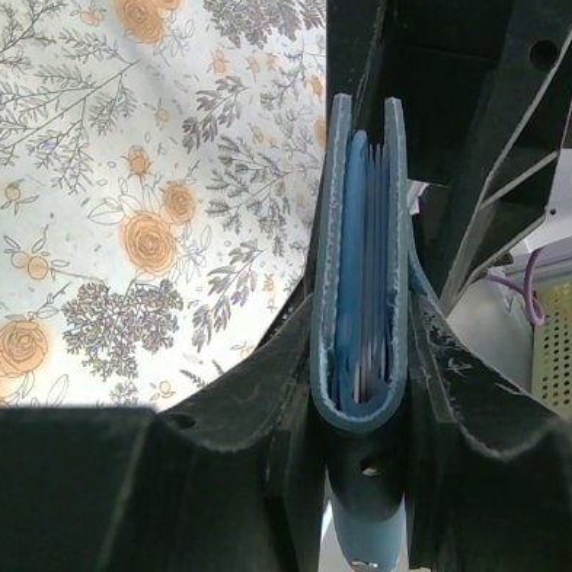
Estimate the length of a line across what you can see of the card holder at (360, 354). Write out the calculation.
Actual size ~ 1.5 cm
Edge pixels: (312, 331), (405, 332)
Size in pixels = sqrt((405 - 312)**2 + (332 - 331)**2) = 93 px
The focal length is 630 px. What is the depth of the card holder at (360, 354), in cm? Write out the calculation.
Depth = focal length * actual size / size in pixels = 630 * 1.5 / 93 = 10.2 cm
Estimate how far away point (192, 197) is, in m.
0.44
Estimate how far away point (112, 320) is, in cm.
35.9
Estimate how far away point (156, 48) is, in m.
0.45
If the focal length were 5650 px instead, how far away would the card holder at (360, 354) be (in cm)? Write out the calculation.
Depth = focal length * actual size / size in pixels = 5650 * 1.5 / 93 = 91.1 cm
